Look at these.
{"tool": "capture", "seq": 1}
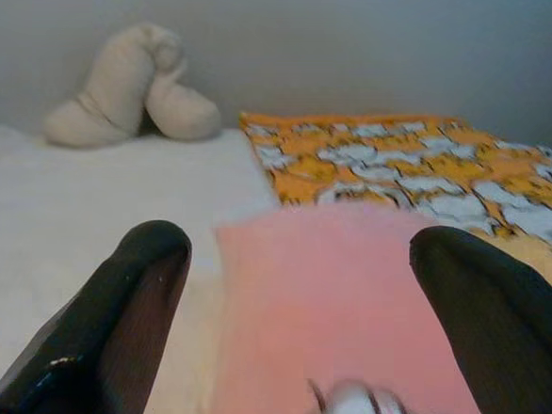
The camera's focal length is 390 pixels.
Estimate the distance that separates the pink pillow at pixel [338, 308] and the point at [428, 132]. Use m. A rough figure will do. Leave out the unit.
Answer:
1.03
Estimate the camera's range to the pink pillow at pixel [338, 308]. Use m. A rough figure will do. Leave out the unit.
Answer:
0.24
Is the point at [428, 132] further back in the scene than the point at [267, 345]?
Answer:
Yes.
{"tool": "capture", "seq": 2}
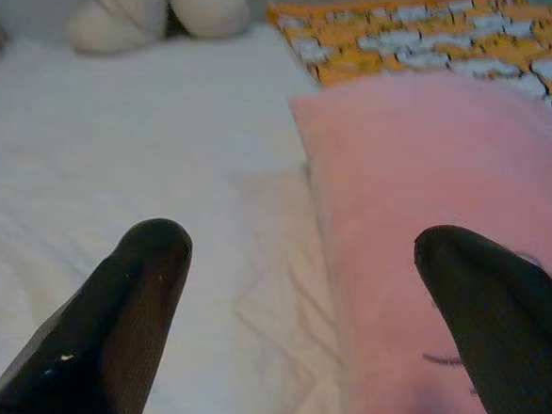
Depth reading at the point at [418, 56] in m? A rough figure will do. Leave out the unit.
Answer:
0.81
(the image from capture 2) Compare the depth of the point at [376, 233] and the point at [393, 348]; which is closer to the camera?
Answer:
point at [393, 348]
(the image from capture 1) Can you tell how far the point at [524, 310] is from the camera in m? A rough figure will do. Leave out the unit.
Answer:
0.07
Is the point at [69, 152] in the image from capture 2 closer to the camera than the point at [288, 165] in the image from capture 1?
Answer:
Yes.
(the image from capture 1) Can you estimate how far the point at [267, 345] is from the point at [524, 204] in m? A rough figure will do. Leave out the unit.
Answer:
0.66
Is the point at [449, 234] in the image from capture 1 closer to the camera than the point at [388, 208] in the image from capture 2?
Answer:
Yes.
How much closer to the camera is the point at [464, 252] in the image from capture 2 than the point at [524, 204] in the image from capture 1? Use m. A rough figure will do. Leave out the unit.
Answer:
0.61
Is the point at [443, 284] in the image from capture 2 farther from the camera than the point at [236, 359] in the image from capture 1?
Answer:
No.
